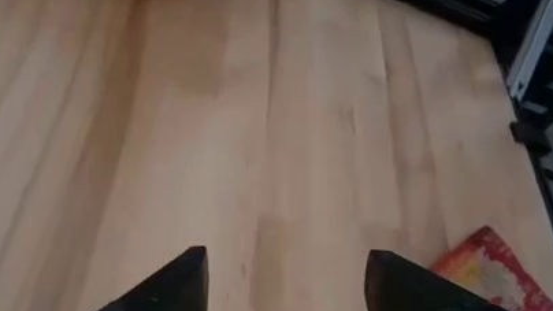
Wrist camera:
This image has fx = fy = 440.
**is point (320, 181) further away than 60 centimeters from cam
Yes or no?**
no

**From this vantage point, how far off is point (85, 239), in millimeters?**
It's about 274 millimeters away.

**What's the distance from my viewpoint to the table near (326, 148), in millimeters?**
About 408 millimeters.

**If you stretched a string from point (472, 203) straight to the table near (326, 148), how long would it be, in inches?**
Around 6.5 inches.

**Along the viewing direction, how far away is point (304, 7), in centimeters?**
I'd estimate 51.9 centimeters.

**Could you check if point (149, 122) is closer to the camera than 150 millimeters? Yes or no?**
no

